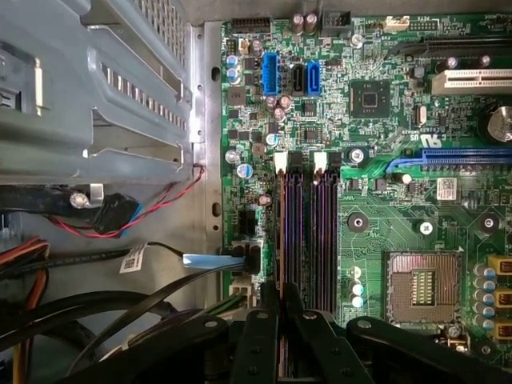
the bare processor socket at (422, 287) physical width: 4.2 cm
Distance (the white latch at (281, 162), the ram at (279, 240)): 4.4 cm
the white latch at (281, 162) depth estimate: 16.9 cm
